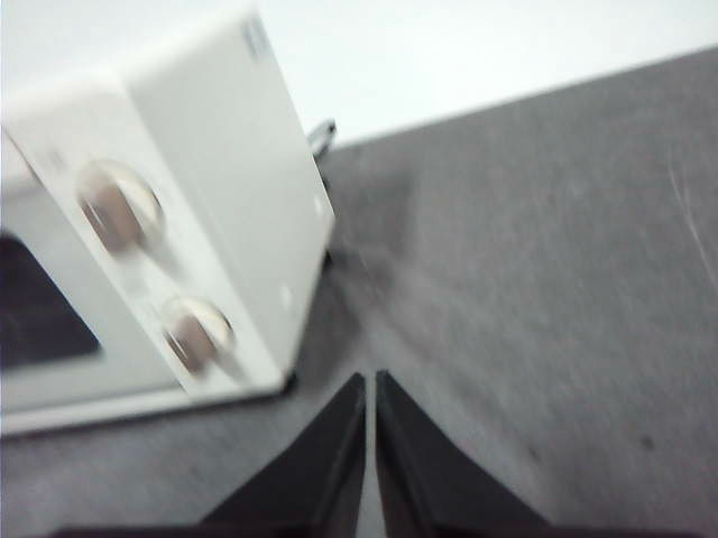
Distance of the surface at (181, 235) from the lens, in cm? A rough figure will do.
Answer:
24 cm
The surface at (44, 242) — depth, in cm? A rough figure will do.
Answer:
26 cm
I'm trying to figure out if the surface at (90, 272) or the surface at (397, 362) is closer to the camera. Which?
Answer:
the surface at (90, 272)
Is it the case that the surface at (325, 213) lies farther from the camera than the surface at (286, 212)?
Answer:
yes
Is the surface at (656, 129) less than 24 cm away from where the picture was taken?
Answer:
no
